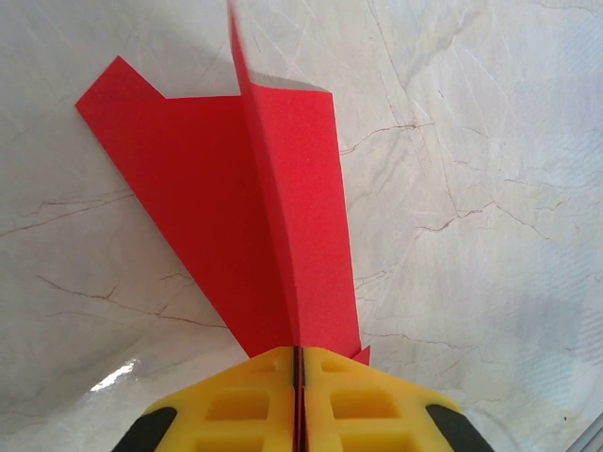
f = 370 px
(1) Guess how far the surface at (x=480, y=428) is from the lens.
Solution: ~239 millimeters
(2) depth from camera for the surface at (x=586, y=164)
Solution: ~283 millimeters
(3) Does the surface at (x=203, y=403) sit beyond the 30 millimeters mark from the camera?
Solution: Yes
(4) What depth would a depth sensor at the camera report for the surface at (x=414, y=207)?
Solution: ~164 millimeters
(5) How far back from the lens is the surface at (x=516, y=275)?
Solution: ~238 millimeters
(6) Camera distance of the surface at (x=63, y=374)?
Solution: ~91 millimeters
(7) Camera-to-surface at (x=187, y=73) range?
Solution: ~98 millimeters
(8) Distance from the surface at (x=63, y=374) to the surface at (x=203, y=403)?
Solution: ~49 millimeters
